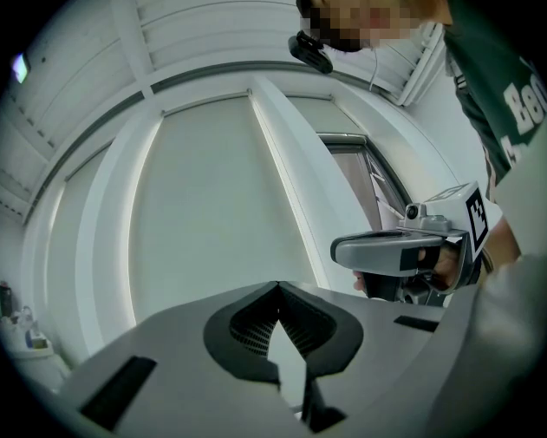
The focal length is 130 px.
Hey, which is nearer the camera, point (270, 114) or point (343, 159)? Reply in plain English.
Pretty sure it's point (270, 114).
Hey, which is nearer the camera, point (197, 151) or point (343, 150)? Reply in plain English.
Pretty sure it's point (197, 151).
Hey, which is nearer the camera, point (370, 112) or point (199, 277)? Reply in plain English.
Pretty sure it's point (199, 277).
What depth would a depth sensor at the camera report for point (298, 104)? Reply in plain English.
About 0.873 m from the camera.
Using depth, how far is point (370, 112) from point (343, 159)? Reply in plain English.
Around 0.457 m.
